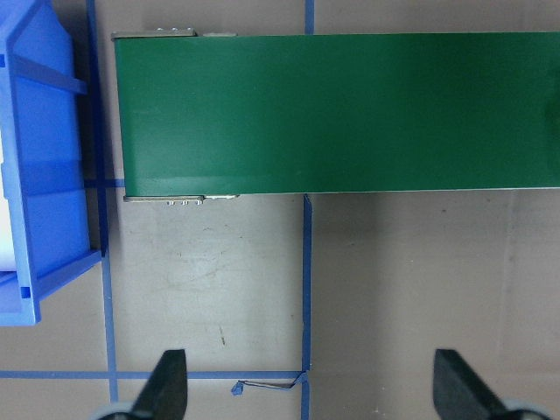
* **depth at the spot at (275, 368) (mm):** 504
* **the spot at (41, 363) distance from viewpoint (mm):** 501
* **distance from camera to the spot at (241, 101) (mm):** 392
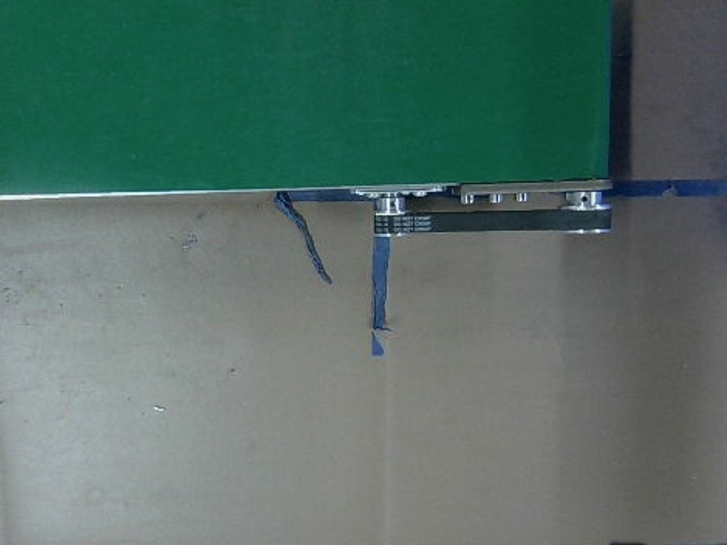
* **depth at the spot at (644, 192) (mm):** 453
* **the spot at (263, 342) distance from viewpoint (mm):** 449
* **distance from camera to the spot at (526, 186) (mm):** 374
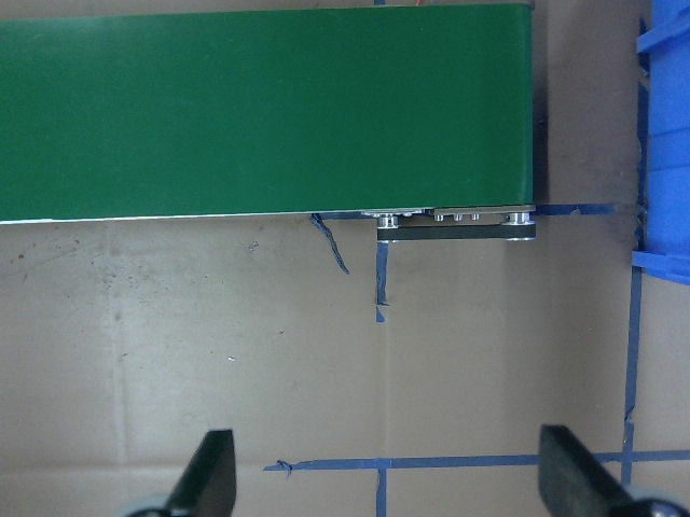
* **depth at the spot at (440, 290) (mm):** 465
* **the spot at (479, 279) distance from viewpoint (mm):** 465
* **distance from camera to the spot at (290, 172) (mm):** 384
